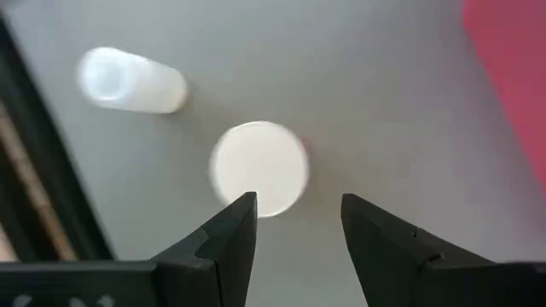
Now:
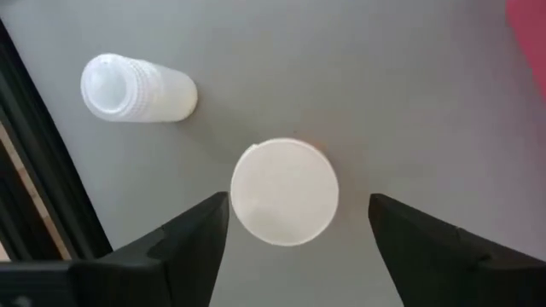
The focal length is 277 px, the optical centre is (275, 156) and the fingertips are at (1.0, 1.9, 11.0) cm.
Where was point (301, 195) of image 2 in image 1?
[273, 174]
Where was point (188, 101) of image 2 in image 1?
[179, 94]
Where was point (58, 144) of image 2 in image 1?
[57, 135]
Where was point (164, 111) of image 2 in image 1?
[157, 102]
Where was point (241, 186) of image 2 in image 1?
[222, 166]
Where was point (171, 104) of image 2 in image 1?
[163, 96]
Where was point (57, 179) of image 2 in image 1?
[55, 169]
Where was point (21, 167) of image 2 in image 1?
[21, 157]
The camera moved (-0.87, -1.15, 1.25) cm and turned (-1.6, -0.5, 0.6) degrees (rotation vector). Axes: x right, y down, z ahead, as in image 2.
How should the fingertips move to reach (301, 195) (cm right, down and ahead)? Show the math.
Match in image 1: (273, 174)
Lens distortion: small
With the camera's turn undone = (273, 174) rotated by (1.6, 0.5, -0.6) degrees = (276, 166)
Disparity in y = 166 - 195 = -29 px
Pixels from centre = 166 - 156 = 10 px
Depth = (focal length * move down - pixels from centre * move ahead) / disparity = (277 * (-1.15) - 10 * 1.25) / (-29) = (-318.55 - 12.5) / (-29) = -331.05 / (-29) = 11.4 cm
Right of the camera = (x - centre x) * depth / focal length = (301 - 275) * 11.4 / 277 = 1.1 cm
Down from the camera = (y - centre y) * depth / focal length = (195 - 156) * 11.4 / 277 = 1.6 cm
From the fingertips = (right, down, depth) - fingertips = (1.1, 1.6, 11.4) - (1.0, 1.9, 11.0) = (0.1, -0.3, 0.4) cm
Between the fingers? maybe
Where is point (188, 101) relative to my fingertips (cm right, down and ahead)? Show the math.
Match in image 1: (179, 94)
Lens distortion: small
With the camera's turn undone = (179, 94) rotated by (1.6, 0.5, -0.6) degrees = (180, 87)
Disparity in y = 87 - 101 = -14 px
Pixels from centre = 87 - 156 = -69 px
Depth = (focal length * move down - pixels from centre * move ahead) / disparity = (277 * (-1.15) - (-69) * 1.25) / (-14) = (-318.55 - (-86.25)) / (-14) = -232.3 / (-14) = 16.6 cm
Right of the camera = (x - centre x) * depth / focal length = (188 - 275) * 16.6 / 277 = -5.2 cm
Down from the camera = (y - centre y) * depth / focal length = (101 - 156) * 16.6 / 277 = -3.3 cm
From the fingertips = (right, down, depth) - fingertips = (-5.2, -3.3, 16.6) - (1.0, 1.9, 11.0) = (-6.2, -5.2, 5.6) cm
Between the fingers? no
